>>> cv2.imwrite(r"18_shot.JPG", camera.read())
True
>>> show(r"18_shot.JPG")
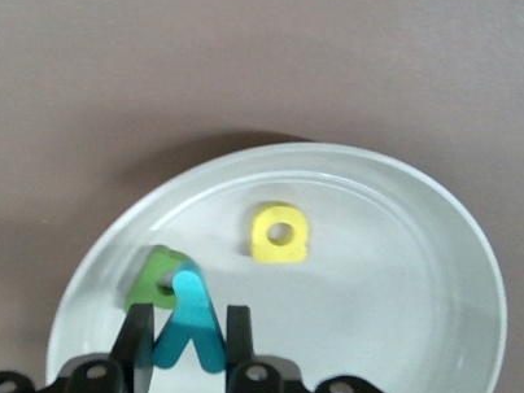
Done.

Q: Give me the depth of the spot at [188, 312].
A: Along the camera's viewing axis, the spot at [188, 312] is 14.9 centimetres out.
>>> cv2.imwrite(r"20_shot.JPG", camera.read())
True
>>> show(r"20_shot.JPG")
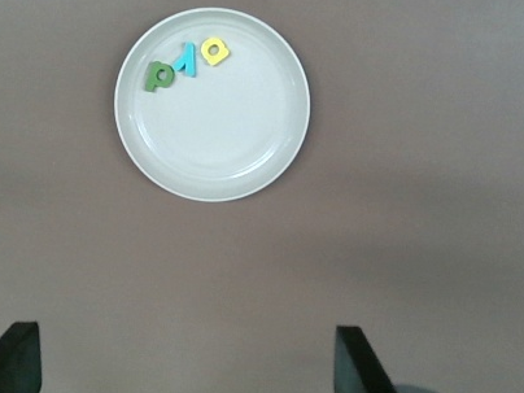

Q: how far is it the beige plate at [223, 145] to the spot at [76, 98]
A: The vector from the beige plate at [223, 145] to the spot at [76, 98] has a length of 16.7 centimetres.
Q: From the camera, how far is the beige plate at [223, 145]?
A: The scene depth at the beige plate at [223, 145] is 53.5 centimetres.
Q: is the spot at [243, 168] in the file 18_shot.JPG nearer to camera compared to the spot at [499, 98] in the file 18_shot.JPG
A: Yes.
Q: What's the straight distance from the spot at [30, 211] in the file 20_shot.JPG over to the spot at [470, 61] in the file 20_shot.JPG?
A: A straight line from the spot at [30, 211] in the file 20_shot.JPG to the spot at [470, 61] in the file 20_shot.JPG would be 50.5 centimetres long.
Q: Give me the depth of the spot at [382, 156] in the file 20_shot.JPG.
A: The camera is separated from the spot at [382, 156] in the file 20_shot.JPG by 54.9 centimetres.
